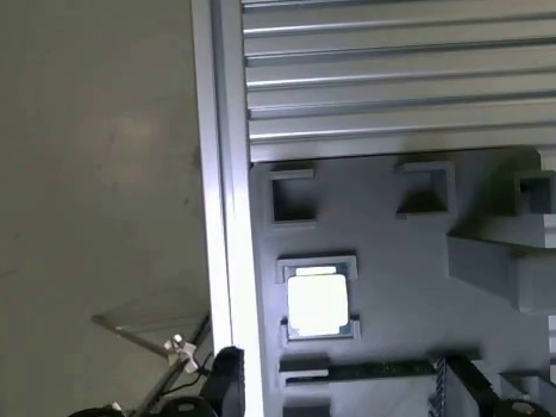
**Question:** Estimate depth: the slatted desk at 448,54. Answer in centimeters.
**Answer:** Roughly 34.1 centimetres from the viewpoint.

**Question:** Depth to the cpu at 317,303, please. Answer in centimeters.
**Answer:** It's 32.2 centimetres away.

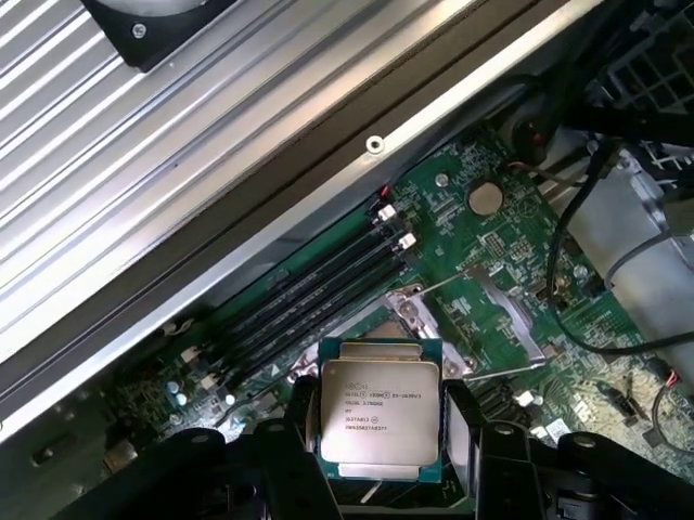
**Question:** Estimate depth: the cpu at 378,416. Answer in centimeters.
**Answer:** Roughly 14.3 centimetres from the viewpoint.

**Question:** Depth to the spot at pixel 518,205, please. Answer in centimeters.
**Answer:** It's 26.2 centimetres away.

